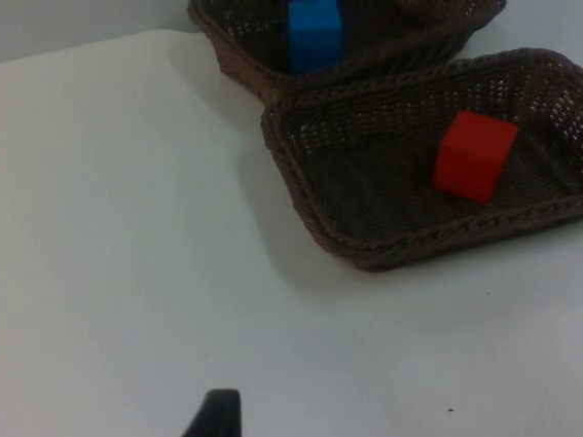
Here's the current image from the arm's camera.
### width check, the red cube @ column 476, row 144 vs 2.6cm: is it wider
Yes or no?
Yes

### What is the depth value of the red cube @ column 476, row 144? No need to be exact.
Approximately 51cm

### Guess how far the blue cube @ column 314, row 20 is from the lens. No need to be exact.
Approximately 62cm

